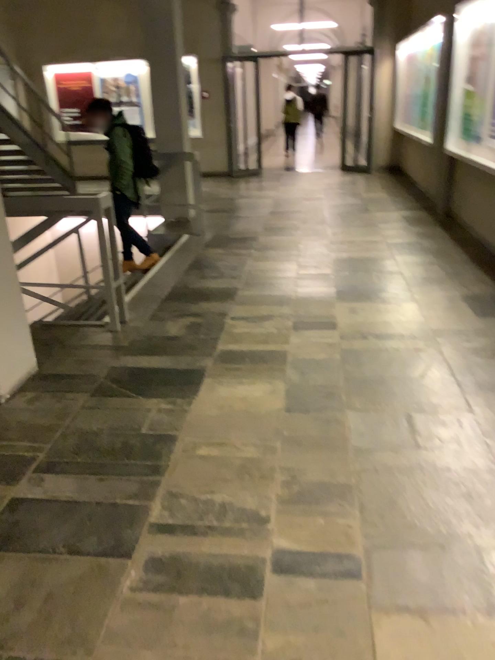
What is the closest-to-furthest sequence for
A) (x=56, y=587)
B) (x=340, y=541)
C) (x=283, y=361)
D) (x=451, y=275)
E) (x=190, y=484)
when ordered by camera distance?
(x=56, y=587) < (x=340, y=541) < (x=190, y=484) < (x=283, y=361) < (x=451, y=275)

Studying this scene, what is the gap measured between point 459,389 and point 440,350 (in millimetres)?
442

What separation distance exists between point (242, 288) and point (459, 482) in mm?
2610

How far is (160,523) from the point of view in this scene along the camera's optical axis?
196 centimetres

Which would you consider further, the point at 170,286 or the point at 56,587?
the point at 170,286

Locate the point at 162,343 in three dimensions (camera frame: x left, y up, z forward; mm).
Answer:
(534, -128, 3461)

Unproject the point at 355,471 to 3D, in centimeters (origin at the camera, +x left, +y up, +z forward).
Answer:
(-44, -60, 219)

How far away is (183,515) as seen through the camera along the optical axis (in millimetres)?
1998

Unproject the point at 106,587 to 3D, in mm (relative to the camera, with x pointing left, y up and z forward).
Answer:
(444, -837, 1719)

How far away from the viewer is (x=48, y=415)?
2.69m

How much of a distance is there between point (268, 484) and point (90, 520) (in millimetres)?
678

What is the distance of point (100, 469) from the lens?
2.28 metres

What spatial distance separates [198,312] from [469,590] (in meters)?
2.67

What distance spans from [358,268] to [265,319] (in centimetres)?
134

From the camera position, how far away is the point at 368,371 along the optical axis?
3.02 metres

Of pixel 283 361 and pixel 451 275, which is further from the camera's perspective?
pixel 451 275

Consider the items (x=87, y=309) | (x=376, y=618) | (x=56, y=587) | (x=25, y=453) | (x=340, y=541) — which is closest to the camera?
(x=376, y=618)

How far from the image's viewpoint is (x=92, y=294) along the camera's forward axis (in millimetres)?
4082

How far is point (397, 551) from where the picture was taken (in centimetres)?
181

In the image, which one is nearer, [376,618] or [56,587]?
[376,618]

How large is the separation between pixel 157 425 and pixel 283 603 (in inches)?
44.9

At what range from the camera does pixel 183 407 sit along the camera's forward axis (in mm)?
2732

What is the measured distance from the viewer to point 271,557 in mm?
1800
